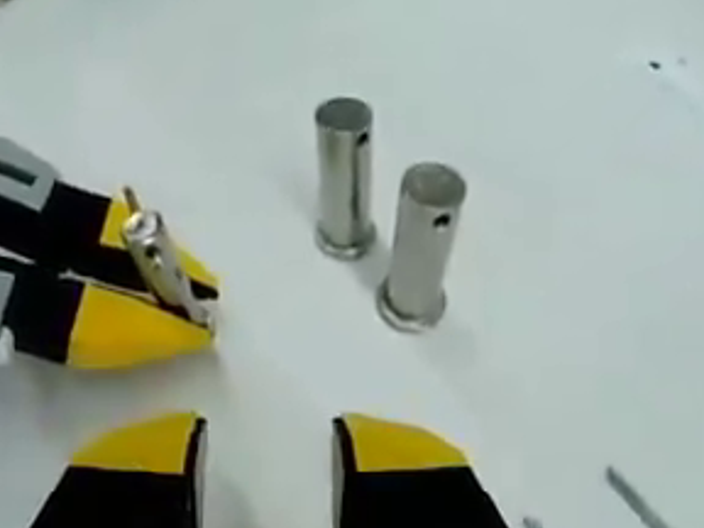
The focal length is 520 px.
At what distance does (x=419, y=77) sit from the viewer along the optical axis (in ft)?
0.925

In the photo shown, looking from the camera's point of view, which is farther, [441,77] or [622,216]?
[441,77]

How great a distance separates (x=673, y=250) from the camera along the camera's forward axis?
0.687 feet

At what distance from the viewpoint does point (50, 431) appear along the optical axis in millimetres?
159

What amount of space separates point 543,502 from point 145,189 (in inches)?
8.46

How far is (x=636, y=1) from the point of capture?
1.185 feet

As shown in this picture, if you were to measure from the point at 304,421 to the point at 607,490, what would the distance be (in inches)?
4.35

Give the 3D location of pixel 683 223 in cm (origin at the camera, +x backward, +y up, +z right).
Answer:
(-21.8, 1.2, 16.7)

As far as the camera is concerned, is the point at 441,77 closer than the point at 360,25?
Yes

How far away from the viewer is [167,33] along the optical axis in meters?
0.319

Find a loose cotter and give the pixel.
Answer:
[644, 517]

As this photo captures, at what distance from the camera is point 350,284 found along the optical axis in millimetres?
202

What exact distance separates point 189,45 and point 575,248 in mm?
266

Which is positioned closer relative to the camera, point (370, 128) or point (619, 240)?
point (370, 128)

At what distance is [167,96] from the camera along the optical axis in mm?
273

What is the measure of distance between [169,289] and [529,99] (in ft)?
0.729

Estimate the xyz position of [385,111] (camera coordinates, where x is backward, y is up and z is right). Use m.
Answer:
(-0.264, 0.079, 0.019)

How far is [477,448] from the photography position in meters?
0.164
